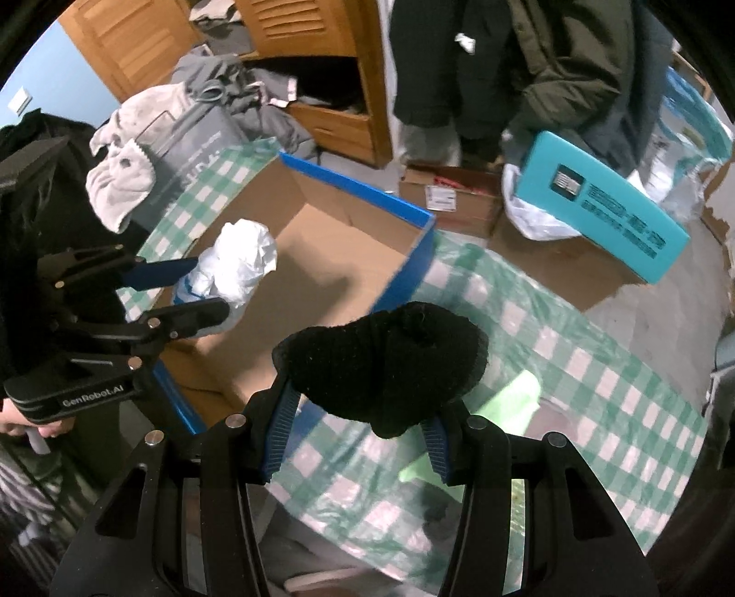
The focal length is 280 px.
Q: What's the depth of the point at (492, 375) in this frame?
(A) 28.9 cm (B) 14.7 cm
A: (A) 28.9 cm
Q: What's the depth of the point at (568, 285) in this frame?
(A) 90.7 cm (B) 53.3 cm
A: (B) 53.3 cm
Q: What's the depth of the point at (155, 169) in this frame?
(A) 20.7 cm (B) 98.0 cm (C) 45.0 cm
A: (C) 45.0 cm
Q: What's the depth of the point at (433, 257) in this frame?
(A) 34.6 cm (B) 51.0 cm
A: (A) 34.6 cm
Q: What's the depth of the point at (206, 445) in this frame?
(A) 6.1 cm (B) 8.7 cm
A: (A) 6.1 cm
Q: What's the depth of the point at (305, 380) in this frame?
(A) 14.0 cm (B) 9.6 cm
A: (B) 9.6 cm
